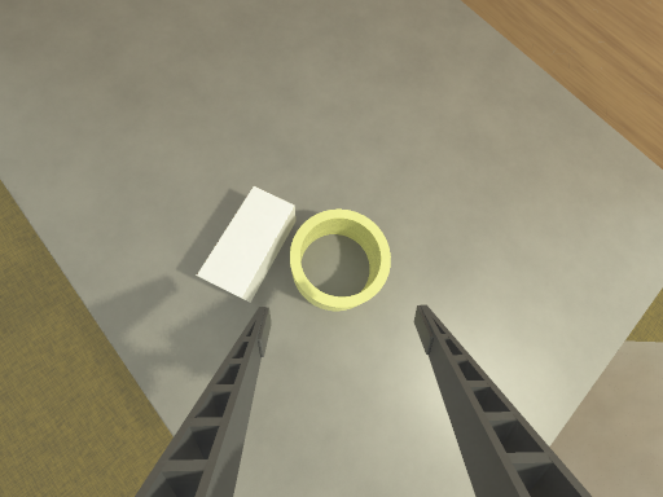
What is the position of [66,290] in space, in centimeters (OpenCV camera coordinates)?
(-106.5, 16.9, 113.4)

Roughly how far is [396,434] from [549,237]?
0.29 m

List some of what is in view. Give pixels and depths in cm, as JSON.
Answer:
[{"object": "box", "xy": [249, 243], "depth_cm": 26.1}]

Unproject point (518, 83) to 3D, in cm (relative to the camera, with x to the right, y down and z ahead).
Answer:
(27.2, -24.0, 41.0)

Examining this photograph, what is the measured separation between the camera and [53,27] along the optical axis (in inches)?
14.24

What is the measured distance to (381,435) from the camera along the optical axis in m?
0.27

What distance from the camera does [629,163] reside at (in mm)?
388

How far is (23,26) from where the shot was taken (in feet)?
1.18

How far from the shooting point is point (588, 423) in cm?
53.2

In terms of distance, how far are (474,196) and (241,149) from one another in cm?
29.1

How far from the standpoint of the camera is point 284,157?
1.116 feet

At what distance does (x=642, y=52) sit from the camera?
384mm

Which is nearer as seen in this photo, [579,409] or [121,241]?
[121,241]

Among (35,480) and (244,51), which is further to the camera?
(35,480)

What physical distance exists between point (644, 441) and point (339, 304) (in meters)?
0.58

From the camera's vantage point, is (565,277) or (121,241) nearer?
(121,241)

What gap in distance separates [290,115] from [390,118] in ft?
0.43

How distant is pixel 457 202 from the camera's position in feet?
1.13
